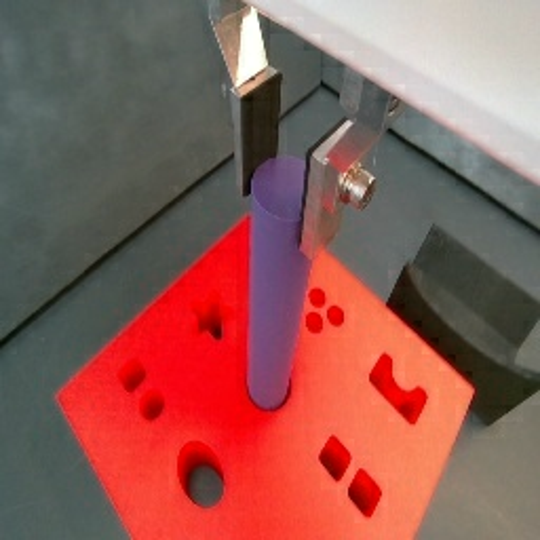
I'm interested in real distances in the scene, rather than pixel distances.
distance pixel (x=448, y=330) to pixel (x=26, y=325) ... 394 millimeters
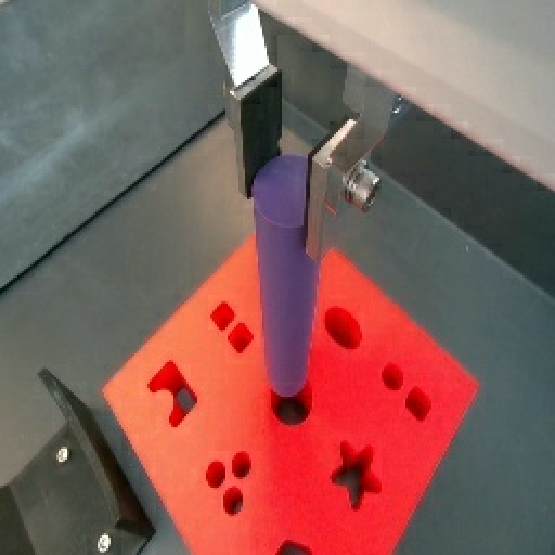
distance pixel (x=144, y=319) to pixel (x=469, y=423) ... 341 millimeters
